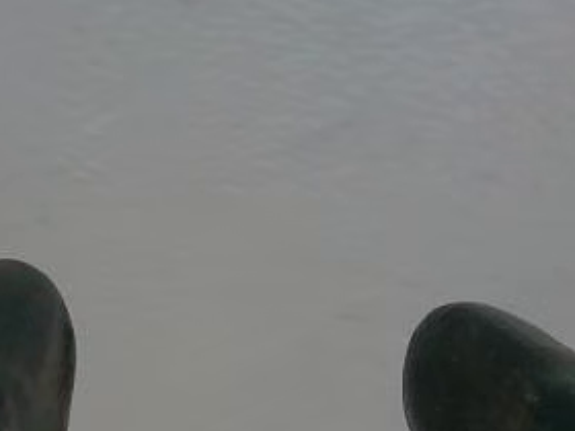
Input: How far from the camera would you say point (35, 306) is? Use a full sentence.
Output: Relative to the camera, point (35, 306) sits at a depth of 8.8 centimeters.
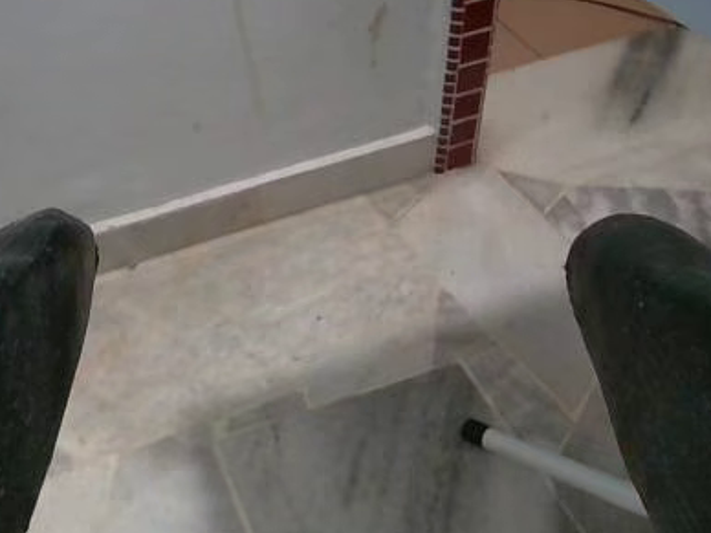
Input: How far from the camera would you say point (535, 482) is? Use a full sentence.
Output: Relative to the camera, point (535, 482) sits at a depth of 87.6 centimeters.
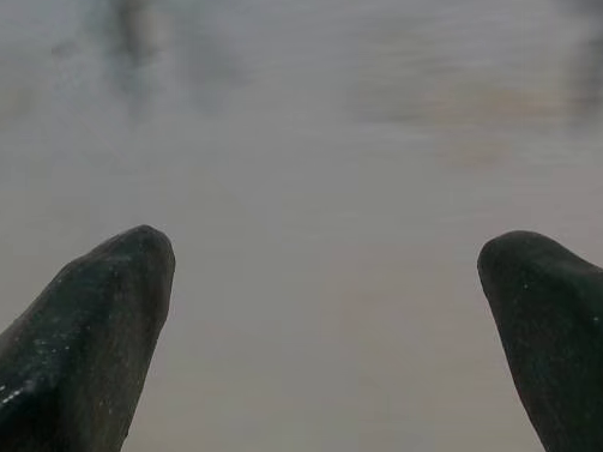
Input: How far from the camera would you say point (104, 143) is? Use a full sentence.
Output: Relative to the camera, point (104, 143) sits at a depth of 28.8 centimeters.
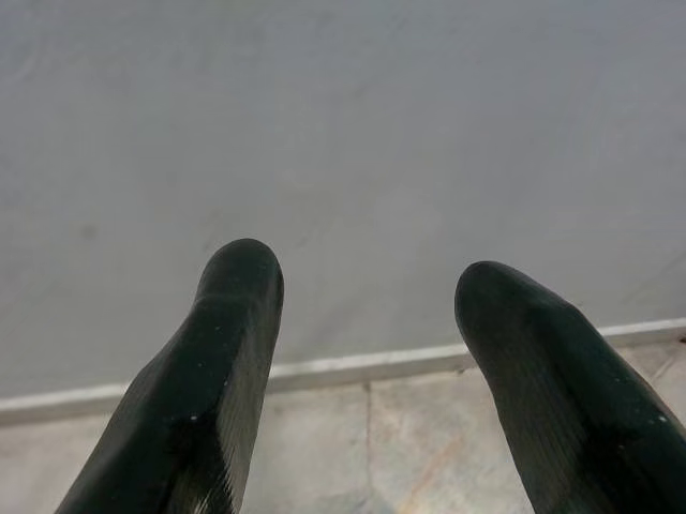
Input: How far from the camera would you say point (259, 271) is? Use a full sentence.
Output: Relative to the camera, point (259, 271) sits at a depth of 8.8 centimeters.
